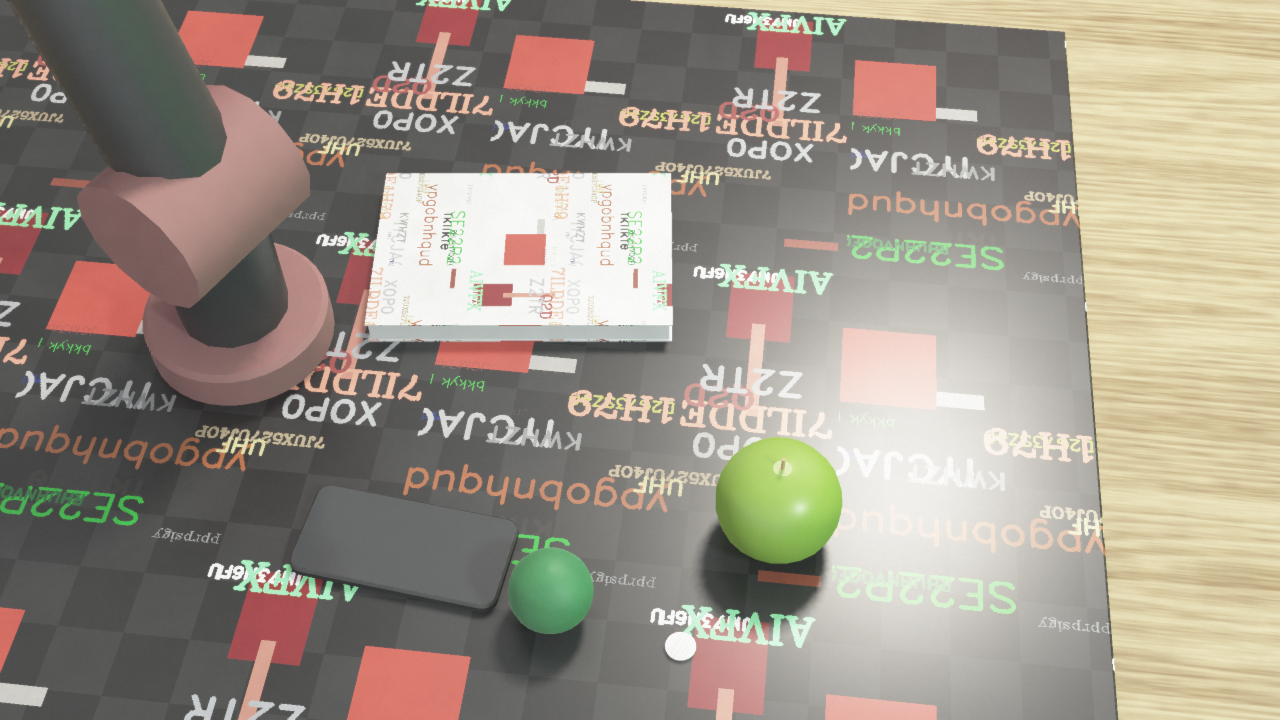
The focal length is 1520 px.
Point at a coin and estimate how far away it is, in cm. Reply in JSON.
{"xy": [680, 646], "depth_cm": 97.0}
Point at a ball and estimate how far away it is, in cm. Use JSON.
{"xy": [550, 590], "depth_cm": 93.9}
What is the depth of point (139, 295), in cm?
115.0
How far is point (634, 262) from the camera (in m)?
1.142
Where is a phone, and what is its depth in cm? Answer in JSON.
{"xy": [405, 548], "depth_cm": 100.7}
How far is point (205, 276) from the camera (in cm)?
96.9
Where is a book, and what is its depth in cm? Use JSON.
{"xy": [523, 258], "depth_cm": 114.5}
